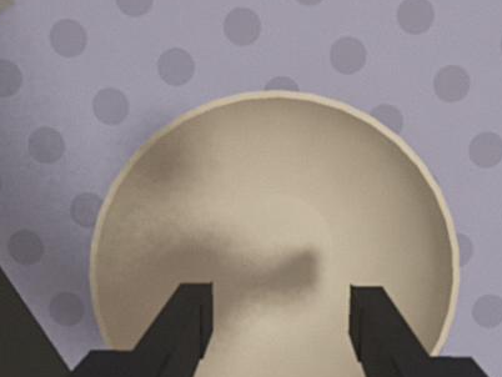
* **forward reach from the fingertips to the bowl at (275, 257):** 66 millimetres
* **TCP centering move for the point at (31, 180):** left by 152 millimetres; up by 47 millimetres
* **sideways alignment to the bowl at (275, 257):** left by 4 millimetres
* **the point at (31, 180) distance along gripper axis:** 69 millimetres
